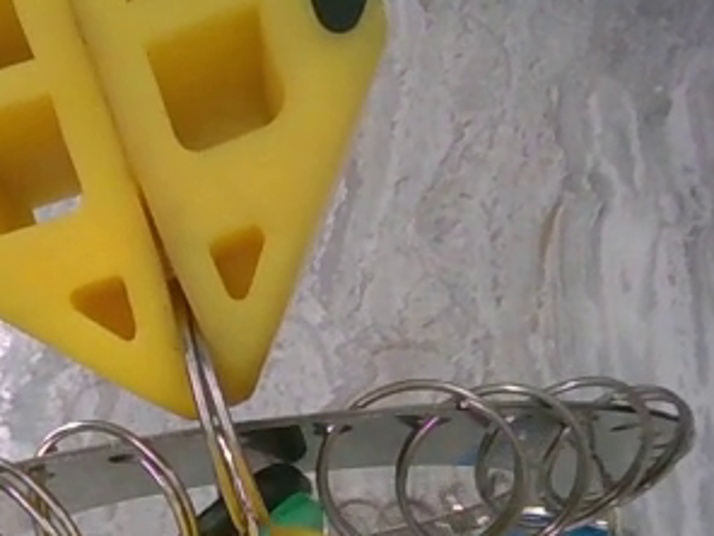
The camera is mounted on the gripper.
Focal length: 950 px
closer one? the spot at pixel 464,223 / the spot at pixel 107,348 the spot at pixel 107,348
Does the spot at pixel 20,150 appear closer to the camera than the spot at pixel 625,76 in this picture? yes
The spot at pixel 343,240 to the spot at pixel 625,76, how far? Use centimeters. 9.9 cm
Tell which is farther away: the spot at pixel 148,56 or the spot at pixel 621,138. the spot at pixel 621,138
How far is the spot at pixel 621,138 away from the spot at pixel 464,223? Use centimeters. 5.3 cm
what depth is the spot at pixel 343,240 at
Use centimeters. 26.6 cm
